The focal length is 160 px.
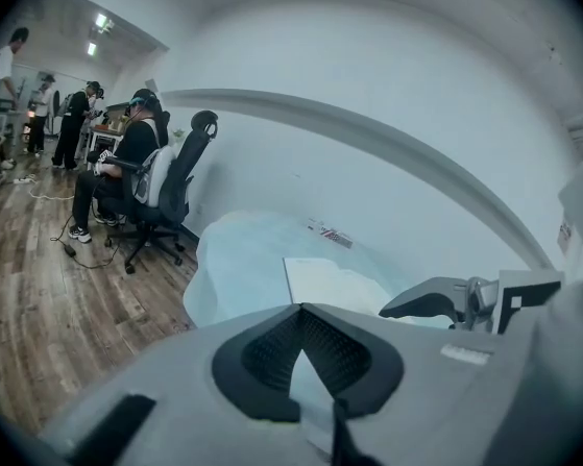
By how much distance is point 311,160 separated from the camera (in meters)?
1.04

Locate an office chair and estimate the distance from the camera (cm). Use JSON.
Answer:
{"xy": [155, 189], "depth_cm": 80.7}

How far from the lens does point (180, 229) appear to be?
5.038 ft

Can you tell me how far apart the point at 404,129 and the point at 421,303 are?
1.00 m

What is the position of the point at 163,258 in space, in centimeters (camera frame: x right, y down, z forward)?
(-106.1, 21.2, 108.9)

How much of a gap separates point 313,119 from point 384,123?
0.51 metres

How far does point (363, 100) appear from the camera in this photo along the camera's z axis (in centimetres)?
73.4

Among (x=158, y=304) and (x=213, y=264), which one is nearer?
(x=213, y=264)

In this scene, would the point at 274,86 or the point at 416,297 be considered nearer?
the point at 416,297

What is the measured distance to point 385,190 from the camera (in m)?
0.92

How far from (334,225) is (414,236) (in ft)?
1.82

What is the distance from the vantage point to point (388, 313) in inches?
7.02

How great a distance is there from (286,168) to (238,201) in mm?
488

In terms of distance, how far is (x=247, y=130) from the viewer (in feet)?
3.81

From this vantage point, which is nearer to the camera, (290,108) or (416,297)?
(416,297)

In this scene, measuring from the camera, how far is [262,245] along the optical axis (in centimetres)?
37.2

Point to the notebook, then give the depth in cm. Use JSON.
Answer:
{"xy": [322, 283], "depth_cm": 30.7}

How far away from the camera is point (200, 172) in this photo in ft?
4.49

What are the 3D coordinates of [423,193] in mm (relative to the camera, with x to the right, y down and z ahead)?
(873, -258, 835)
